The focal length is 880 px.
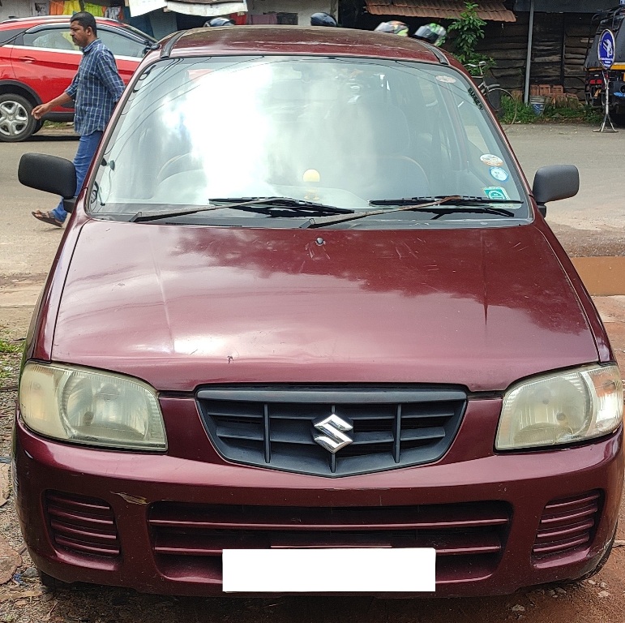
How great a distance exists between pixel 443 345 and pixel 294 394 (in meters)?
0.40

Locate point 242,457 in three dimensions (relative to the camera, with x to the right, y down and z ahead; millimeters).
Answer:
(-168, 351, 2109)

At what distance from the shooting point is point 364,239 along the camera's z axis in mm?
2762

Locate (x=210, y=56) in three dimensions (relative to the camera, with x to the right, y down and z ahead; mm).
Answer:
(-413, -1031, 3541)

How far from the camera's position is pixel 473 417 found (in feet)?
6.99

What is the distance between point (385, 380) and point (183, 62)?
1.97m

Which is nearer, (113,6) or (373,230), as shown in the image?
(373,230)

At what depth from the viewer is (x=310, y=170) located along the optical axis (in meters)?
3.18

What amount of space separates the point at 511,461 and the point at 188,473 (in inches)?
31.0

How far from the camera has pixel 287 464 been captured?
2.11m

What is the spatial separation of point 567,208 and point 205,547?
7470 mm

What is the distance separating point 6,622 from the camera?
8.29 feet

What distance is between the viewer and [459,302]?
240 cm

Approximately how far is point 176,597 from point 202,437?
842 mm

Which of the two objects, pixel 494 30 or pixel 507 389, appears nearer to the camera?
pixel 507 389

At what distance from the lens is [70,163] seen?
11.2 ft

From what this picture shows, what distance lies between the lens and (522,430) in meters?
2.19

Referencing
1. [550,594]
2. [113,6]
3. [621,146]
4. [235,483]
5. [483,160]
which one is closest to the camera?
[235,483]

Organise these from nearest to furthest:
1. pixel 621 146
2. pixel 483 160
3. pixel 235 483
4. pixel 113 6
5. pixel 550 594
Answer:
pixel 235 483 < pixel 550 594 < pixel 483 160 < pixel 621 146 < pixel 113 6

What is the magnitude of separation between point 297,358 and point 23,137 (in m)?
12.5

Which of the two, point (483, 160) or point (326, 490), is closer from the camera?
point (326, 490)

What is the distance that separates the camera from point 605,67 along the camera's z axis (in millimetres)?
16125

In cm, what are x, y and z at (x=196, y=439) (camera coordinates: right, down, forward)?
(-28, 31, 210)
